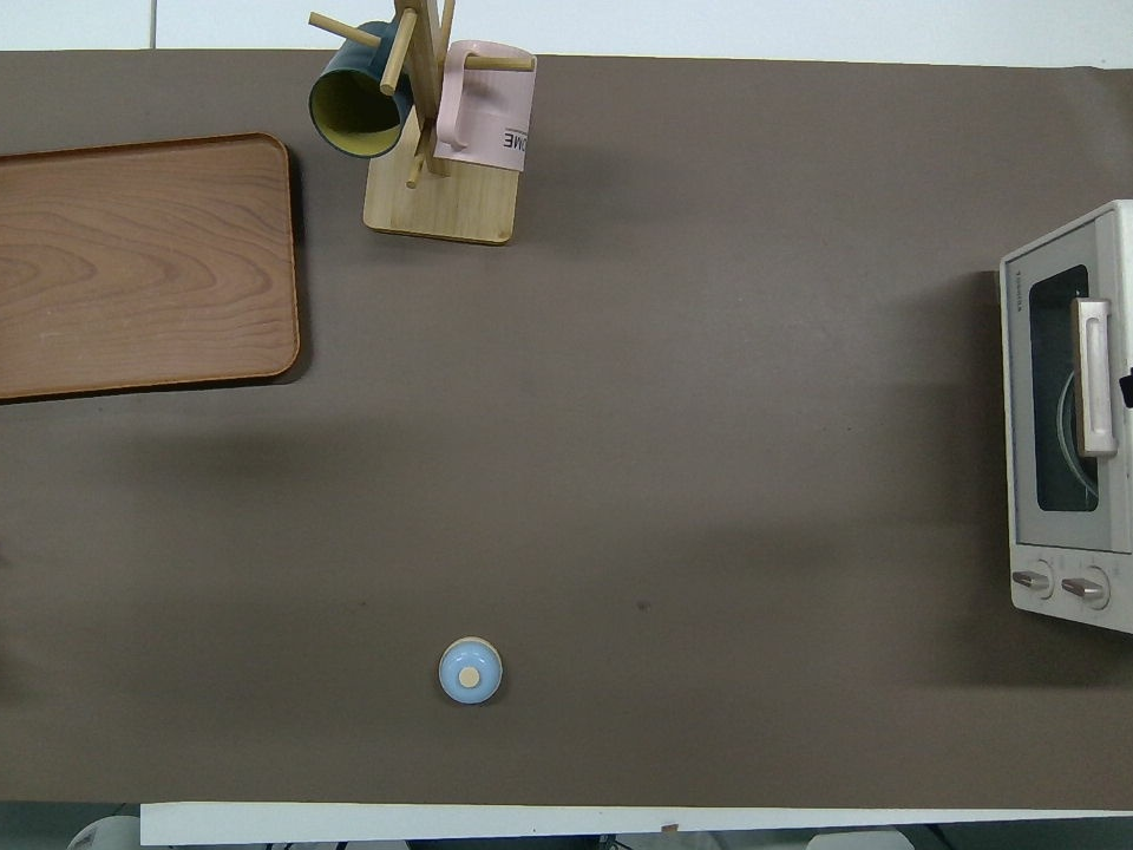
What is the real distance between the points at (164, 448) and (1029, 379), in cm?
88.1
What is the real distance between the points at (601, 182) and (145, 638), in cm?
67.6
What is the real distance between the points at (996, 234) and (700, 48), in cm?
38.0
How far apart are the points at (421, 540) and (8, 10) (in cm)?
73.9
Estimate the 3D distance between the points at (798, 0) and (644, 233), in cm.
31.3
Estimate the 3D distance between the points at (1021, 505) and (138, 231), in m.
0.954
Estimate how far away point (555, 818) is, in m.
0.816
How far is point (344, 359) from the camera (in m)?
0.854
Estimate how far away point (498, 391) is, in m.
0.850
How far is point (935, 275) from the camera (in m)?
0.872
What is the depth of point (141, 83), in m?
0.881
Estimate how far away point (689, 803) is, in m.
0.819
